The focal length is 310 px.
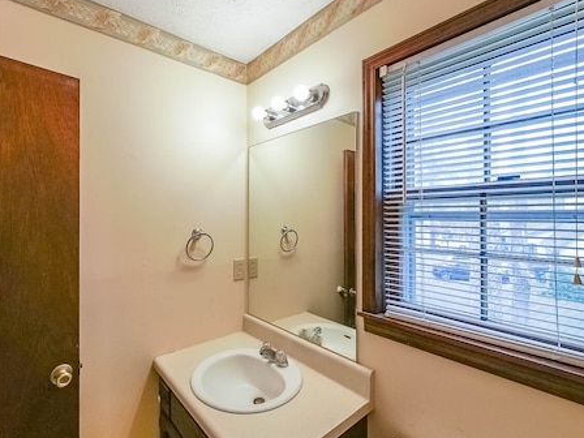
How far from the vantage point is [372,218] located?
4.02 ft

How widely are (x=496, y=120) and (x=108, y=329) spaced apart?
1.64 meters

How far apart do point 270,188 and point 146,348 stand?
3.32 ft

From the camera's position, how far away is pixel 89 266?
119cm

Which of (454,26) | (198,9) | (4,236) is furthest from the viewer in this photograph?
(198,9)

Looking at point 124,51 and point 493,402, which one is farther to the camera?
point 124,51

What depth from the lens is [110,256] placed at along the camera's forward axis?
4.12ft

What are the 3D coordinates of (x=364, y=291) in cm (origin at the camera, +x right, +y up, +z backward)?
(27, -28, -124)

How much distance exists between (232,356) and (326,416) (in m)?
0.56

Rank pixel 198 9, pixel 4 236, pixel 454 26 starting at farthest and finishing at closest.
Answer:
1. pixel 198 9
2. pixel 454 26
3. pixel 4 236

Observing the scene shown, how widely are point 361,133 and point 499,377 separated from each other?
91 cm

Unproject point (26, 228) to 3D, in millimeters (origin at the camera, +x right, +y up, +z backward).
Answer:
(-846, -31, -871)

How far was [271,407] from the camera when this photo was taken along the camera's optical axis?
108cm

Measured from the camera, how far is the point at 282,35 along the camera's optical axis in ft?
5.02

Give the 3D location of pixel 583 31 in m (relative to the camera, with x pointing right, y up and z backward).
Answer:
(0.72, 0.47, -0.86)

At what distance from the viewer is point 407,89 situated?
1179 millimetres

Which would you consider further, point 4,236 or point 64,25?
point 64,25

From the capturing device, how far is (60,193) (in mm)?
940

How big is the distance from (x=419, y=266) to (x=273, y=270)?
2.50 ft

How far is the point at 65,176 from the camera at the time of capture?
951 mm

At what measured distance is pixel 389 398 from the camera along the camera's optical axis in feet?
3.83

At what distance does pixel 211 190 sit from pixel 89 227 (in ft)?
2.02
